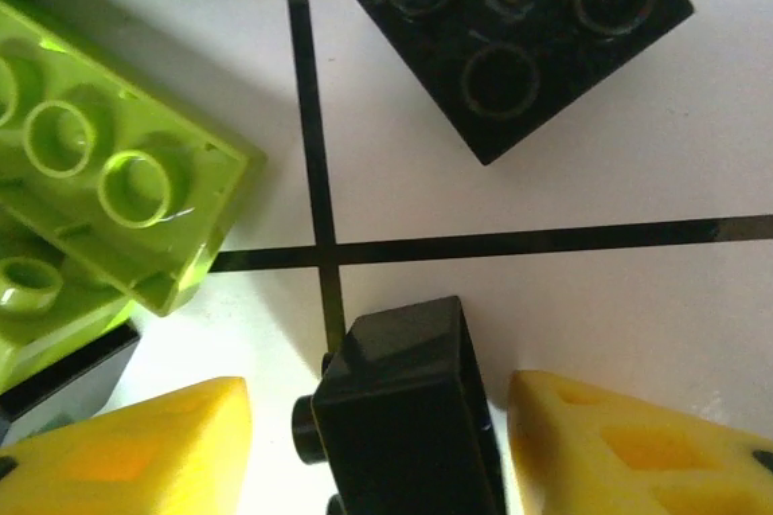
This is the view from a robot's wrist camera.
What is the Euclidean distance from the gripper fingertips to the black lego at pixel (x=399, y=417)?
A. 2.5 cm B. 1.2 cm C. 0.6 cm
A
